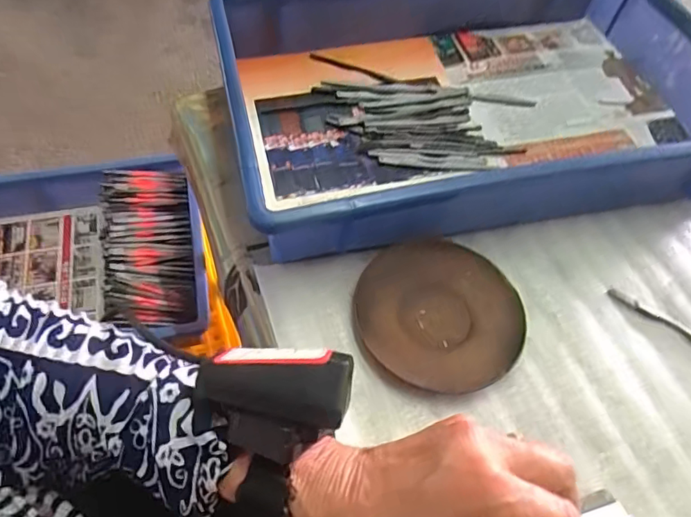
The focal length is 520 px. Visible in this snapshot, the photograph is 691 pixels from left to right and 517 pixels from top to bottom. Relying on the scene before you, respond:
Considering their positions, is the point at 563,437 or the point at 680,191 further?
the point at 680,191

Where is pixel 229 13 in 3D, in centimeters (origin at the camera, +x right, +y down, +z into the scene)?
(-11.0, -23.0, 48.0)

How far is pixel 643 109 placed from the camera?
1.731 feet

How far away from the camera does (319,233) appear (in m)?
0.359

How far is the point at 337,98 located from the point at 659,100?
1.017 feet

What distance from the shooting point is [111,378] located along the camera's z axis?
0.856 ft

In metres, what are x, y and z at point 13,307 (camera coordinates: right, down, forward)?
(-0.182, 0.027, 0.270)

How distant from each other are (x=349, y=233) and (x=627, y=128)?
1.012 ft

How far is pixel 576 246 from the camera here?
1.419ft

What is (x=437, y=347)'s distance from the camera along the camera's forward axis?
0.373 meters

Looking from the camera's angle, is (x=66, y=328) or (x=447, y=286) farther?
(x=447, y=286)

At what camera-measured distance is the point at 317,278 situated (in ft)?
1.294

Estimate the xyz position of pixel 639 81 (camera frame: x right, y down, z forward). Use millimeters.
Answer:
(288, -177, 549)

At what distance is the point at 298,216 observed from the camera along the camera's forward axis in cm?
34.0

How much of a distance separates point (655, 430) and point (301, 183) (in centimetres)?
30.6

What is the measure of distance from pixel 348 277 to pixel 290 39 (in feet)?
0.910

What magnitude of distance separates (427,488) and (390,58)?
0.444 m

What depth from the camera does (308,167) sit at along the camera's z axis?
0.457 metres

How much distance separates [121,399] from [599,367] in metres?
0.308

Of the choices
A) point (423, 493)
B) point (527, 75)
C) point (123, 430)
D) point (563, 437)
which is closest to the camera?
point (423, 493)

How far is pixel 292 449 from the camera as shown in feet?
0.757

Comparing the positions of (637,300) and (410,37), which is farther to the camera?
(410,37)

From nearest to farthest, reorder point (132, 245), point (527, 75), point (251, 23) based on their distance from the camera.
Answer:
point (251, 23), point (527, 75), point (132, 245)
